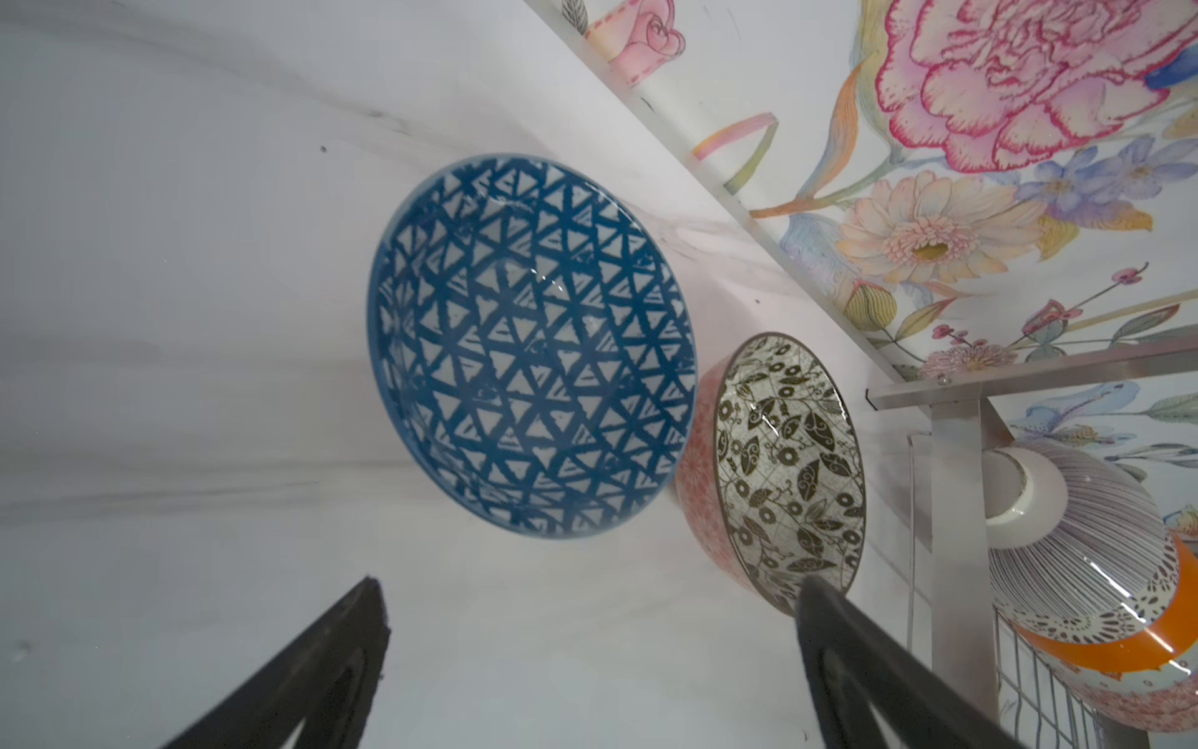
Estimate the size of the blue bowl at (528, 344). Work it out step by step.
True size ~ 11.3 cm
Opposite edges: (457, 163), (606, 530)
Apparent size = sqrt((606 - 457)**2 + (530 - 163)**2) = 396 px
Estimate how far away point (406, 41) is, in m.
0.190
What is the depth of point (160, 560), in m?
0.114
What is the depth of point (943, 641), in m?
0.249
